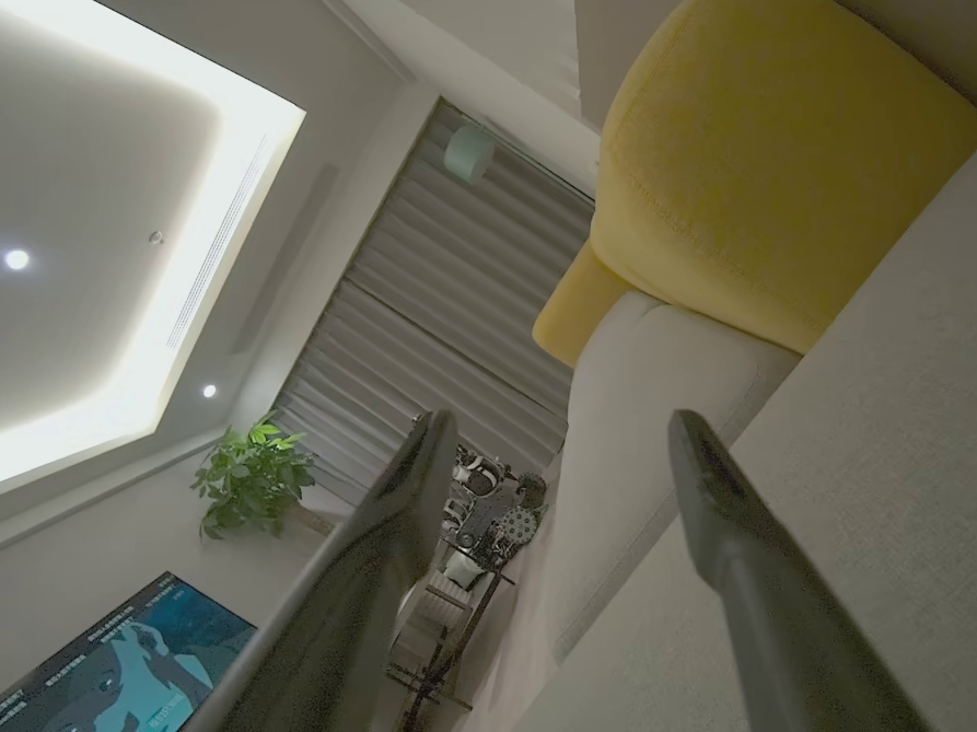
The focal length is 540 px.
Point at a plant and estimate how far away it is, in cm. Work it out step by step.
Pixel: (252, 476)
Edge pixels: (209, 454), (287, 508)
Apparent span = sqrt((287 - 209)**2 + (508 - 454)**2) = 95 px
Actual span ~ 58.0 cm
Distance from the camera = focal length * actual span / apparent span = 540 * 58.0 / 95 = 329.7 cm
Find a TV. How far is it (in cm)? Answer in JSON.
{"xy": [130, 678], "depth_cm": 226.1}
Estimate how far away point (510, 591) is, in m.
2.763
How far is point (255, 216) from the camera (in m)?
3.024
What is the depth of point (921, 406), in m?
0.306
